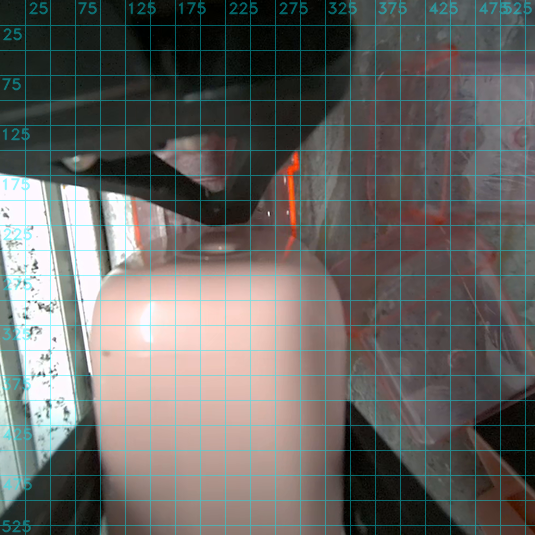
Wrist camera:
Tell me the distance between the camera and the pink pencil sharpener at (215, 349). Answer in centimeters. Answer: About 7.3 centimetres.
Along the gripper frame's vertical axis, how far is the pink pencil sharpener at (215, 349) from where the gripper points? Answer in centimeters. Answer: Up by 3.3 centimetres.
